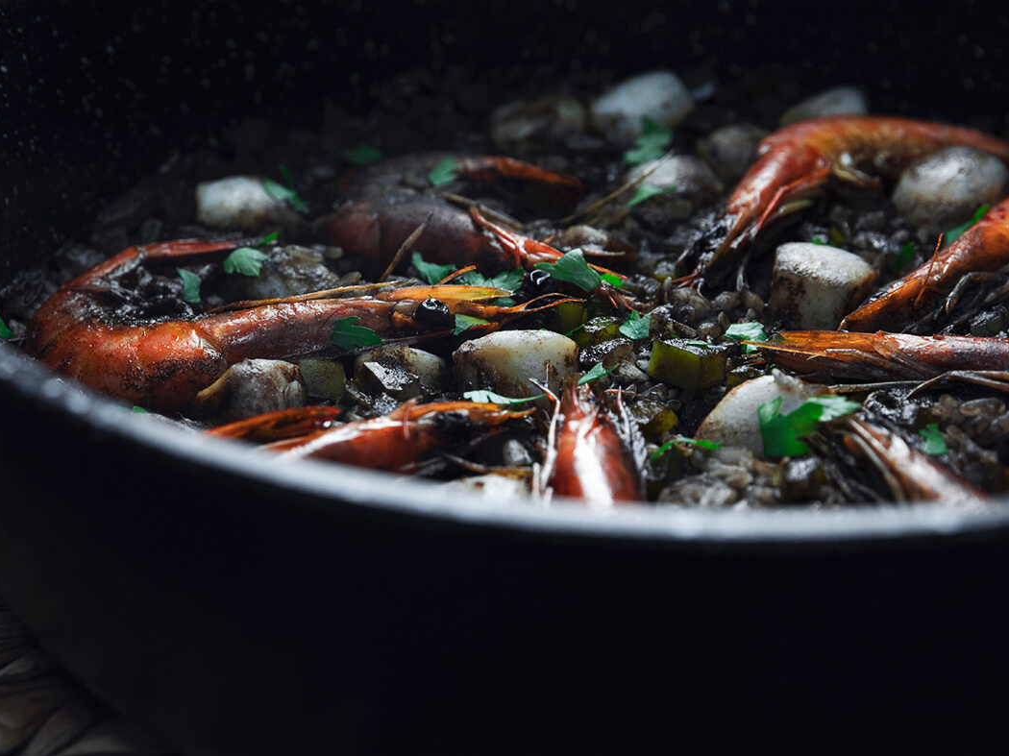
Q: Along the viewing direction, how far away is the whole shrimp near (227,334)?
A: around 29.3 centimetres
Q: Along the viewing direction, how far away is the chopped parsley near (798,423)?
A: around 25.3 centimetres
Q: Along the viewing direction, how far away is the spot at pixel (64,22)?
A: around 33.3 centimetres
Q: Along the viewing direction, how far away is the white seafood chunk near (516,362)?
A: around 27.5 centimetres
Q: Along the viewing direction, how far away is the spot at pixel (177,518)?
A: around 20.1 centimetres
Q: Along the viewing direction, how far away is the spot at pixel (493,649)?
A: around 19.8 centimetres
